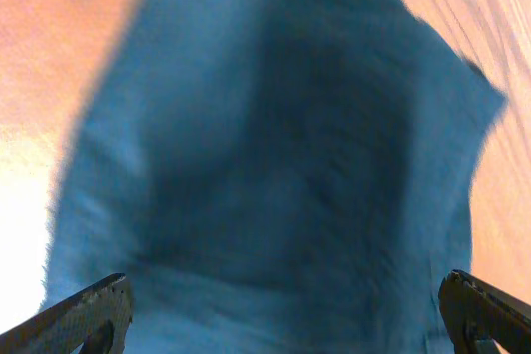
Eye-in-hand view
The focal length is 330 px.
Question: Which one, up or down in the camera frame, makes the tool point straight at the dark blue garment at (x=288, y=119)? Reply in plain English.
Answer: Needs to go up.

Question: Given the gripper's current pointing direction, how far ahead of the fingertips is the dark blue garment? Reply in plain English.
Answer: Around 13.7cm to go.

Question: Sideways adjustment for the dark blue garment? Reply in plain English.
Answer: 0.2cm to the right, more or less.

